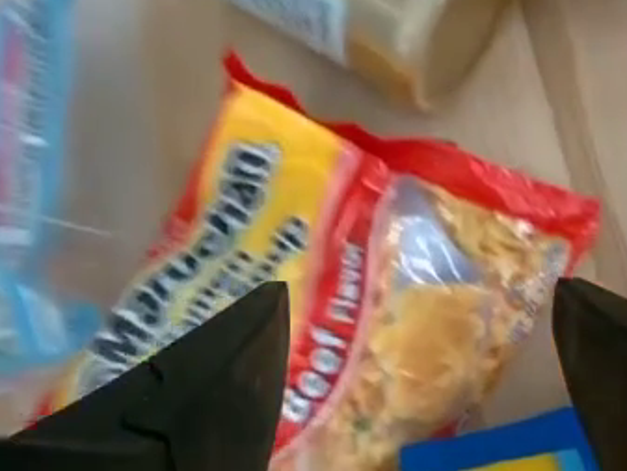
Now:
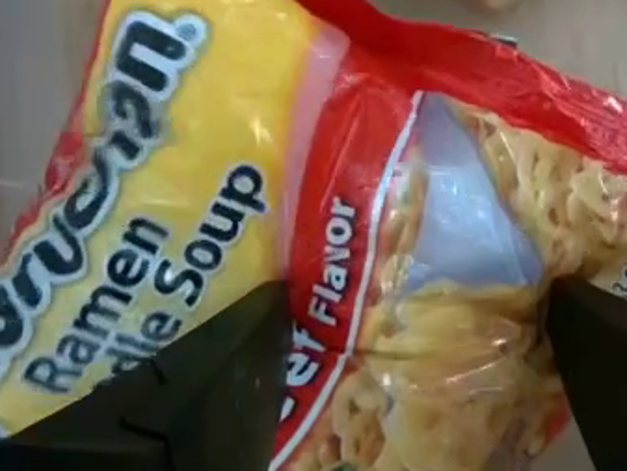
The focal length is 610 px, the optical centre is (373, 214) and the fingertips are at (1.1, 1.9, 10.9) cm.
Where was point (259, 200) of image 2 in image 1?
[301, 241]
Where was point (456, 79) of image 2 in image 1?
[420, 169]
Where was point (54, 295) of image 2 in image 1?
[176, 290]
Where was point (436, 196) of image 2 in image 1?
[410, 238]
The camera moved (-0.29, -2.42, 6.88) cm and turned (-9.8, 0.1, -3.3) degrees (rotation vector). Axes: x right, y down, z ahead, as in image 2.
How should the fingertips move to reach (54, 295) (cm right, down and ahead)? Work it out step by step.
Same point in image 1: (176, 290)
Lens distortion: small
With the camera's turn undone = (176, 290) rotated by (9.8, -0.1, 3.3) degrees = (175, 174)
Parallax in x = 175 - 54 = 121 px
Pixels from centre = 175 - 373 = -198 px
Depth = (focal length * move right - pixels from centre * move ahead) / parallax = (610 * (-0.29) - (-198) * 6.88) / 121 = (-176.9 - (-1362.24)) / 121 = 1185.34 / 121 = 9.8 cm
Right of the camera = (x - centre x) * depth / focal length = (54 - 373) * 9.8 / 610 = -5.1 cm
Down from the camera = (y - centre y) * depth / focal length = (295 - 214) * 9.8 / 610 = 1.3 cm
Offset = (right, down, depth) - fingertips = (-5.1, 1.3, 9.8) - (1.1, 1.9, 10.9) = (-6.2, -0.6, -1.1) cm
Would the fingertips close on that exact spot? no
